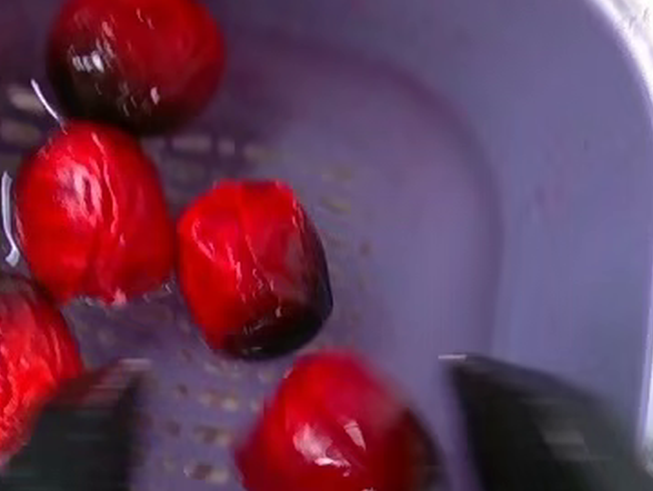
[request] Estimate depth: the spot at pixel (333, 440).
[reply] 4.2 inches.
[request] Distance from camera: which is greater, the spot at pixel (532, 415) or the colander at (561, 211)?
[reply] The colander at (561, 211).
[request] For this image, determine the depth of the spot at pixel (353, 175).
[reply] 6.1 inches.
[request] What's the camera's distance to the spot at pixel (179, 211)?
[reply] 5.6 inches.
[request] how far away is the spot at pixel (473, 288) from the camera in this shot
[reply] 6.0 inches.
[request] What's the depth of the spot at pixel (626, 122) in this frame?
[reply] 4.6 inches.
